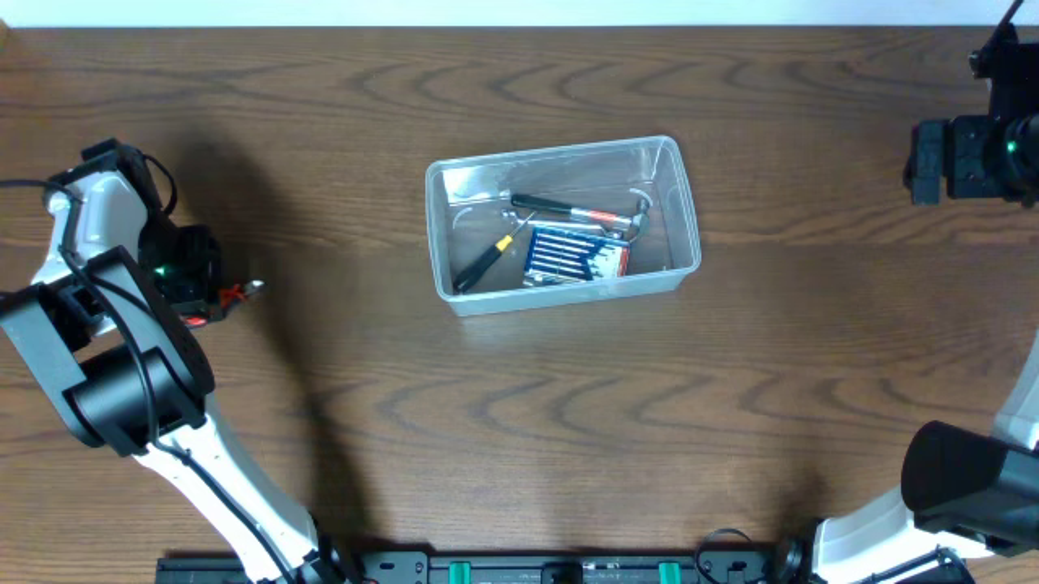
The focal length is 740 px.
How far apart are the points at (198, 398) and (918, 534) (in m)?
0.53
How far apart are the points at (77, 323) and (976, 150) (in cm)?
70.0
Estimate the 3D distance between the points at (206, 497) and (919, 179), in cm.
63.7
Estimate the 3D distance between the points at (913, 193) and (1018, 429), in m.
0.25
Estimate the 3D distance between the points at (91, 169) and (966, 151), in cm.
75.4
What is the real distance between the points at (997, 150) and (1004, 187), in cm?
3.6
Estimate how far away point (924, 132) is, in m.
0.61
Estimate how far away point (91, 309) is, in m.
0.55
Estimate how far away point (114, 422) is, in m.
0.53
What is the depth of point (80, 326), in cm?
54.9
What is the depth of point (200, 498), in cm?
59.4
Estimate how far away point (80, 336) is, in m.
0.55
